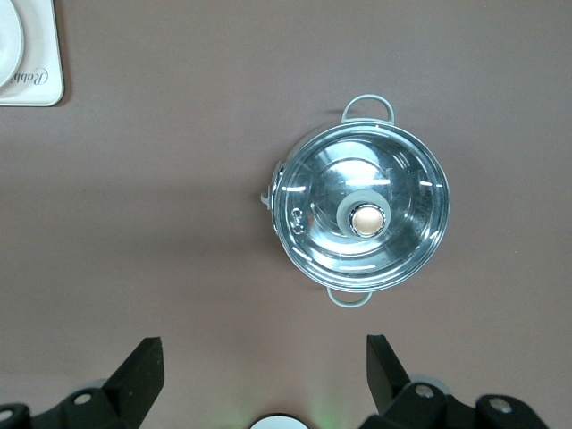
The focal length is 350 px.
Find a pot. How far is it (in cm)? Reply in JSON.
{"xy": [356, 200], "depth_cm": 44.1}
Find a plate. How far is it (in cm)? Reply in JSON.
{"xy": [16, 46], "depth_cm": 57.0}
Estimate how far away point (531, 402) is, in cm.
68.1
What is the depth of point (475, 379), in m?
0.68
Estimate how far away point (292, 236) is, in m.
0.50
